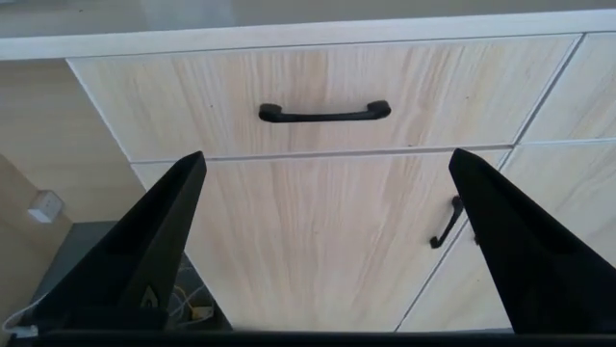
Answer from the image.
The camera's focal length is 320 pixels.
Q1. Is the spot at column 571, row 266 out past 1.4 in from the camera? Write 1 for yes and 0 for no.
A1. 1

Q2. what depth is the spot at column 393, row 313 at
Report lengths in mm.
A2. I'd say 896 mm.

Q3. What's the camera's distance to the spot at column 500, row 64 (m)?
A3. Roughly 0.304 m from the viewpoint.

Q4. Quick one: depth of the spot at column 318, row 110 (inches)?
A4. About 12.6 in.

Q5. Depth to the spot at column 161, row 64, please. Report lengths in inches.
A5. It's roughly 10.5 in from the lens.

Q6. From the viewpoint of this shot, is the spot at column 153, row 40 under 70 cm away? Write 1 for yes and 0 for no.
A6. 1

